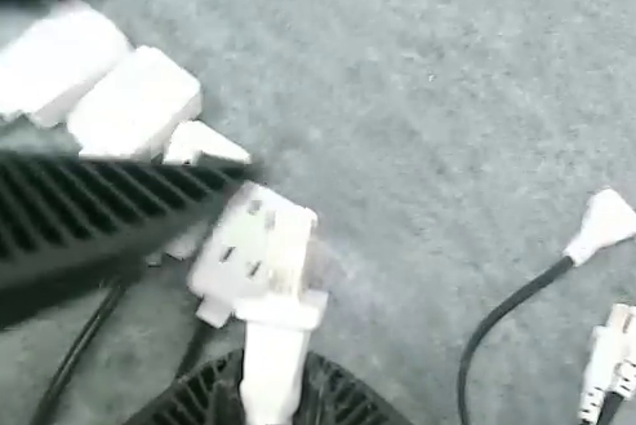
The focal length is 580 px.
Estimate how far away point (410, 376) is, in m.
0.235
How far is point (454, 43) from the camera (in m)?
0.284
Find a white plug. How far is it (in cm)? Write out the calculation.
Pixel: (43, 72)
Edge pixels: (1, 116), (100, 14)
Apparent size = sqrt((100 - 1)**2 + (116 - 14)**2) = 142 px
Physical size ~ 5.6 cm
Distance = focal length * physical size / apparent size = 580 * 5.6 / 142 = 22.9 cm
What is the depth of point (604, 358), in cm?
23.5
